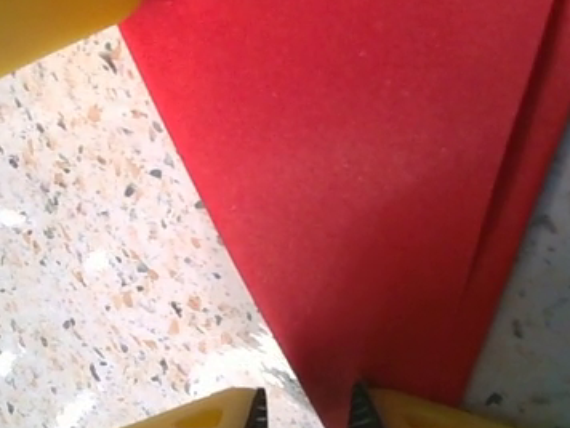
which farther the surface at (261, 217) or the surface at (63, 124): The surface at (63, 124).
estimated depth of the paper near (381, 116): 7.4 centimetres.
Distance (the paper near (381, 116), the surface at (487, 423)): 3.9 centimetres.
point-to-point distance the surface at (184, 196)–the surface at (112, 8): 3.1 centimetres.
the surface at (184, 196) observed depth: 10.2 centimetres.
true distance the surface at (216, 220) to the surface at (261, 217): 1.0 centimetres.
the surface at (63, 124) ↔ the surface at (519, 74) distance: 8.2 centimetres.
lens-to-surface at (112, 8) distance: 8.3 centimetres.
